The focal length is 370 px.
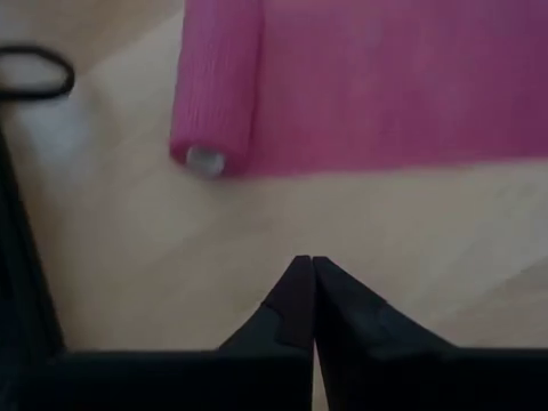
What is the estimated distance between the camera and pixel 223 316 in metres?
0.168

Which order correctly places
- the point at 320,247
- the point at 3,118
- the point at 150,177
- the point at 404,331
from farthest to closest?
the point at 3,118, the point at 150,177, the point at 320,247, the point at 404,331

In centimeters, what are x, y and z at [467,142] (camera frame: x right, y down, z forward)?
(8.8, -2.9, 16.8)

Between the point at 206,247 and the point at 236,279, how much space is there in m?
0.022

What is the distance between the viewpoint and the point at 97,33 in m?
0.236

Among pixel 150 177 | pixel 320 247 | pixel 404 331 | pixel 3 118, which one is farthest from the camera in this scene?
pixel 3 118

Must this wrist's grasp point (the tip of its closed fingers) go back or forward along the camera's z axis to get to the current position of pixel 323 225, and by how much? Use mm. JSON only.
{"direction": "forward", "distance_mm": 62}

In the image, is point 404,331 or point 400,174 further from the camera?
point 400,174

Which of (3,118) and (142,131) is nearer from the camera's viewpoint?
(142,131)

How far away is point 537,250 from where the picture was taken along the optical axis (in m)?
0.150

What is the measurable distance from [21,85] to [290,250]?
20.8 cm

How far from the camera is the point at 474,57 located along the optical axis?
179 millimetres

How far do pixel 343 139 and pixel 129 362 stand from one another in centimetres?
15.9

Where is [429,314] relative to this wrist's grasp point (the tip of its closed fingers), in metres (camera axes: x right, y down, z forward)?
(0.054, 0.025, 0.042)

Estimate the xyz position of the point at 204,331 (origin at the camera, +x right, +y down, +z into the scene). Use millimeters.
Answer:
(-31, 57, 168)

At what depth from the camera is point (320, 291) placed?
83 mm

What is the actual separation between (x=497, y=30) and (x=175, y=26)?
0.177 meters

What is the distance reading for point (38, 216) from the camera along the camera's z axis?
205 millimetres

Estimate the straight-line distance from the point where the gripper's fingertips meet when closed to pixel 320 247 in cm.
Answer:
6.0

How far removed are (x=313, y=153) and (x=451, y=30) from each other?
0.095 metres

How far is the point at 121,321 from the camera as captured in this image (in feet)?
0.581

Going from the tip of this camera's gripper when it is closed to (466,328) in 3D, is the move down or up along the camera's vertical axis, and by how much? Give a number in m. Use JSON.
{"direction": "down", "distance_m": 0.029}

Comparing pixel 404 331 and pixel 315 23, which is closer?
pixel 404 331

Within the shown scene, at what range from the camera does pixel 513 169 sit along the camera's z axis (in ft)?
0.528

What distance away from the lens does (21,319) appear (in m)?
0.171

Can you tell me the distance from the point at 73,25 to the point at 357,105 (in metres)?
0.196

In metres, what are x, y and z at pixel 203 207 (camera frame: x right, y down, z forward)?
(-0.035, 0.001, 0.186)
